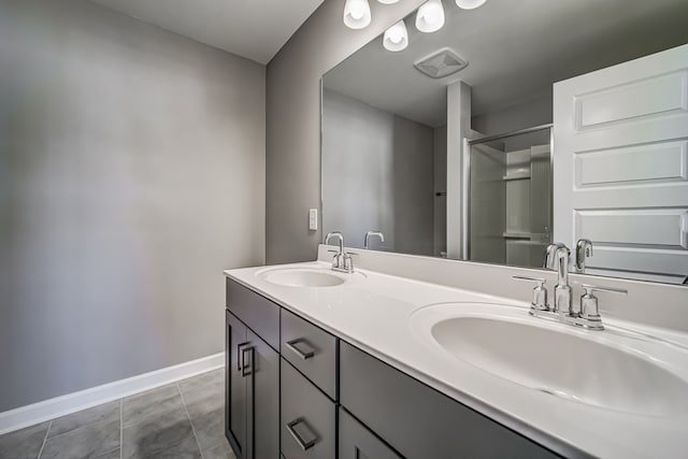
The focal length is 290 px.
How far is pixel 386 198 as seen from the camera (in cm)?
140

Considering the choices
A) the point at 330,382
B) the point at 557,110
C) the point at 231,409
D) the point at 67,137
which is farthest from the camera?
the point at 67,137

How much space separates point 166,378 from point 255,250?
1.02 meters

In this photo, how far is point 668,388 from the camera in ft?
1.56

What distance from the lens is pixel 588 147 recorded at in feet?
2.44

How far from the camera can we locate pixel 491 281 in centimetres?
91

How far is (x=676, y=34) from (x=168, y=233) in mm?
2331

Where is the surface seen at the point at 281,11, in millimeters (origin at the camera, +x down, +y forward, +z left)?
(-1313, 1722, 378)

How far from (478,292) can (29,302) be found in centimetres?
218

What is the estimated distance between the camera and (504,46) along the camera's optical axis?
0.94 m

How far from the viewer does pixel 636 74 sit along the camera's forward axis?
0.68m

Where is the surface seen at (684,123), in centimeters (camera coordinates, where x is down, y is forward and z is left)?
(-23, 62, -74)

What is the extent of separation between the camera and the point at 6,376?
1460 mm

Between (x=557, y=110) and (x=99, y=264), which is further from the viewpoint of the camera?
(x=99, y=264)

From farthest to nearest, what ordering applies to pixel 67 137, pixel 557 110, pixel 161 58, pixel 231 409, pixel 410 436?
pixel 161 58 → pixel 67 137 → pixel 231 409 → pixel 557 110 → pixel 410 436

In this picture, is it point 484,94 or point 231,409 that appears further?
point 231,409

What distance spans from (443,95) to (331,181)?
766mm

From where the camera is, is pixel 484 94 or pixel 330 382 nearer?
pixel 330 382

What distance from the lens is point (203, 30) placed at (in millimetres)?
1879

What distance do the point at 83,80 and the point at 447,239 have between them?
2.12 meters

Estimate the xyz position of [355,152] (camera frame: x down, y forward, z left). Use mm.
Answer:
(-425, 1570, -62)

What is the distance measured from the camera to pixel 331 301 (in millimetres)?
854

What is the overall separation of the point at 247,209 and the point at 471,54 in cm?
178
